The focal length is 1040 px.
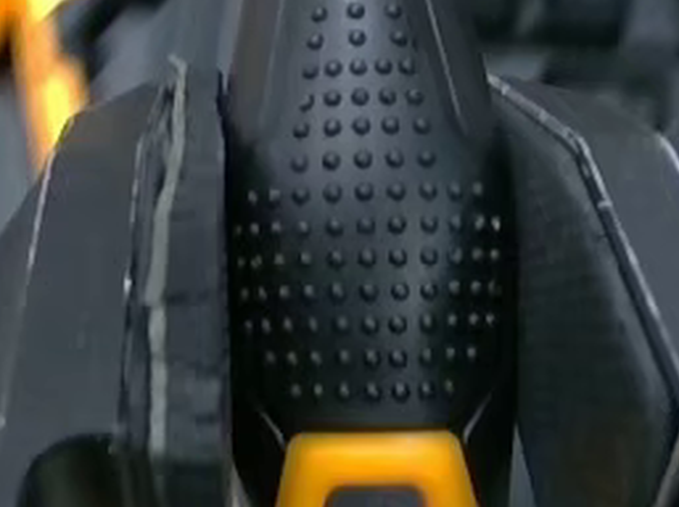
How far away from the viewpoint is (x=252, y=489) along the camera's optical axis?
0.08 m

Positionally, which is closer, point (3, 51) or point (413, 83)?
point (413, 83)

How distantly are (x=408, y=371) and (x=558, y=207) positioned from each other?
1.6cm

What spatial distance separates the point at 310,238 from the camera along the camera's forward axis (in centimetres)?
7.7

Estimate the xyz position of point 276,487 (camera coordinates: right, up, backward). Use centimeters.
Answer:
(-0.5, -1.7, -7.8)

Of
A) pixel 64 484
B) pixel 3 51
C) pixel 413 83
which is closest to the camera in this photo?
pixel 64 484

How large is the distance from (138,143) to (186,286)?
1.6cm

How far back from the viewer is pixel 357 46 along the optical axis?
3.12 inches

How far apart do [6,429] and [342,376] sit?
27 mm

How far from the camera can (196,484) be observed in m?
0.06

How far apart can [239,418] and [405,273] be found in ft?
0.05

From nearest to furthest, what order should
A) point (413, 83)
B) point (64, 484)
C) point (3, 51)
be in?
point (64, 484) → point (413, 83) → point (3, 51)

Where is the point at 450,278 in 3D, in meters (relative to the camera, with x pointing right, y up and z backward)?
(0.008, -0.002, -0.077)

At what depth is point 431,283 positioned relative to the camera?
76 mm

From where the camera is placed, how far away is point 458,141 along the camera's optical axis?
0.257 feet

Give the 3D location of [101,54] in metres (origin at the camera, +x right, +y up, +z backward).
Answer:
(-0.044, 0.037, -0.188)

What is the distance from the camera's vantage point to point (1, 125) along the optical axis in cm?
18.9

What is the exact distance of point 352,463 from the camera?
0.247ft

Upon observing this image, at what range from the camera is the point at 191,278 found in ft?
0.21

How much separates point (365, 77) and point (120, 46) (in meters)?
0.12

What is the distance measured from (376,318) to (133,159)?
0.02 meters

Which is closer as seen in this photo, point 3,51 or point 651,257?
point 651,257
